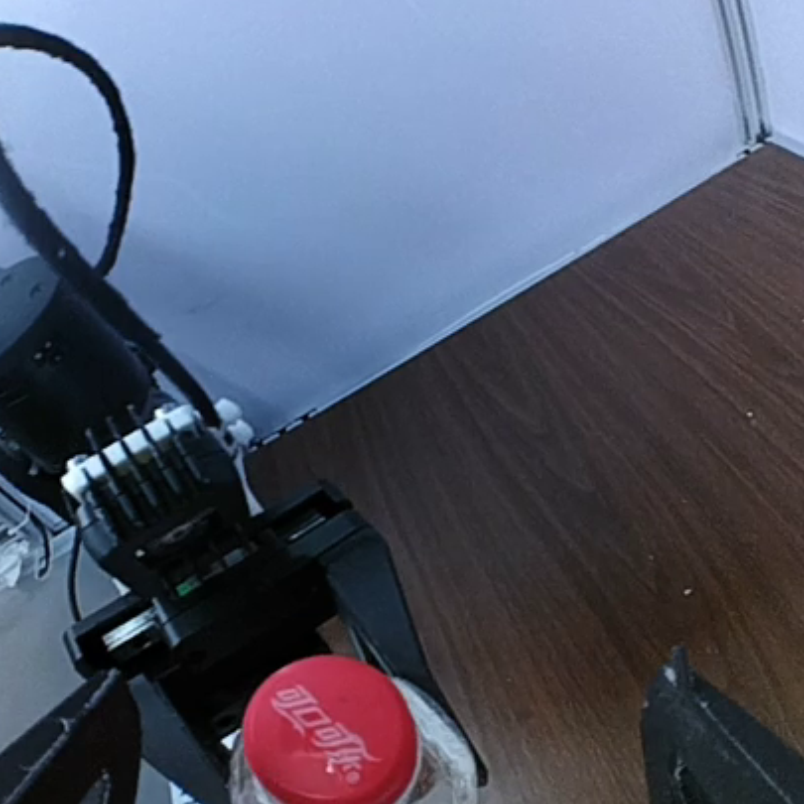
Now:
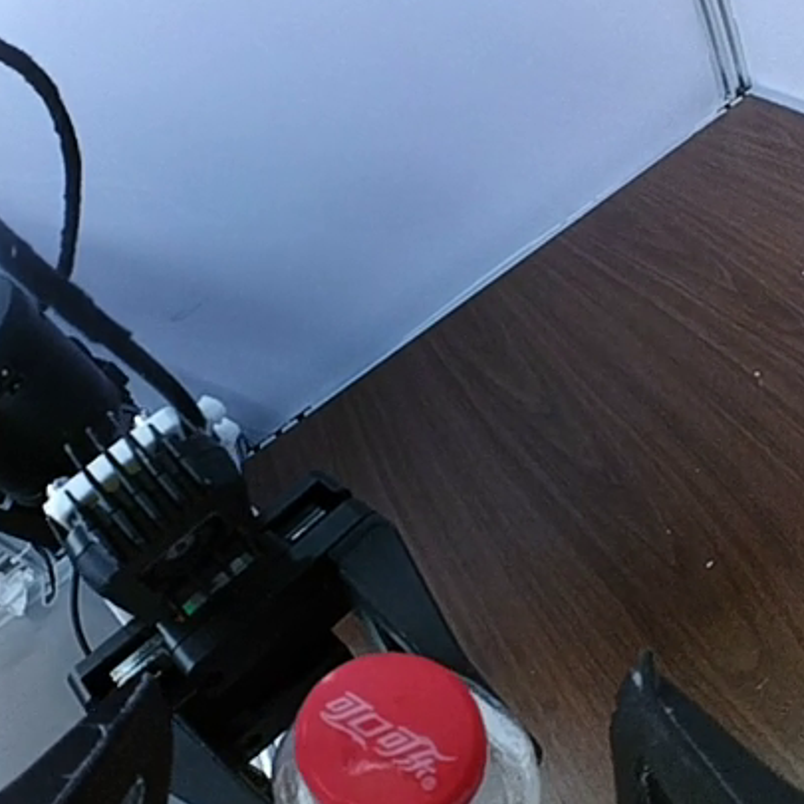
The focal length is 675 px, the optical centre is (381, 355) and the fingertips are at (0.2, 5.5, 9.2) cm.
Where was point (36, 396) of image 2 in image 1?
[73, 369]
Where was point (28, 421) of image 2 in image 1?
[71, 395]
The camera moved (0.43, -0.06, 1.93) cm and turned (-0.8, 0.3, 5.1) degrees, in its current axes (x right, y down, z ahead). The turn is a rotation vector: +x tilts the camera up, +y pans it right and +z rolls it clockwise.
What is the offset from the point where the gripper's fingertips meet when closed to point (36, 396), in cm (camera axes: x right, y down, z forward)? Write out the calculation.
In image 1: (73, 369)
Lens distortion: too large to triangulate
Depth ≈ 18.3 cm
Right of the camera ≈ -10.3 cm
Down from the camera ≈ 1.2 cm
From the fingertips = (right, down, depth) - fingertips = (-10.3, 1.2, 18.3) - (0.2, 5.5, 9.2) = (-10.5, -4.3, 9.1) cm
Between the fingers? no
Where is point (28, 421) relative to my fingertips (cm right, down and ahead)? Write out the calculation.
In image 1: (71, 395)
Lens distortion: too large to triangulate
Depth ≈ 18.2 cm
Right of the camera ≈ -10.5 cm
Down from the camera ≈ 2.0 cm
From the fingertips = (right, down, depth) - fingertips = (-10.5, 2.0, 18.2) - (0.2, 5.5, 9.2) = (-10.7, -3.5, 9.0) cm
Between the fingers? no
